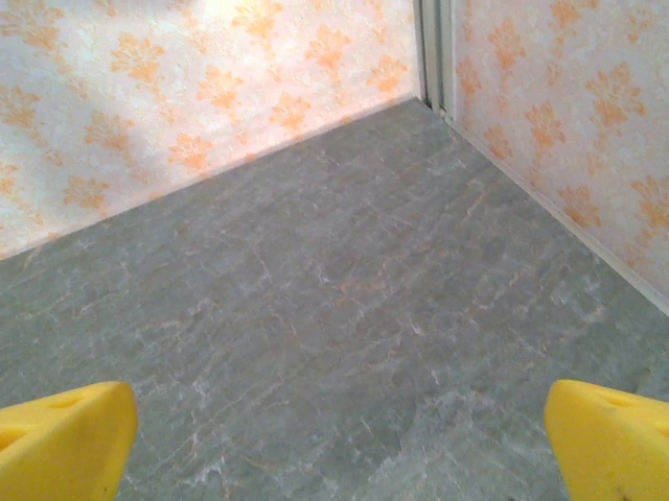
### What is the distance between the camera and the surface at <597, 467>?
7.6 centimetres

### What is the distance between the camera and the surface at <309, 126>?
57.1 centimetres

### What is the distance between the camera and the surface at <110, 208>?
54.4 centimetres

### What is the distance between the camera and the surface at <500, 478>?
25.4 centimetres

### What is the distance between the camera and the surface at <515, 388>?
28.7 centimetres

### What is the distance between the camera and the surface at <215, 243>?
45.7 centimetres

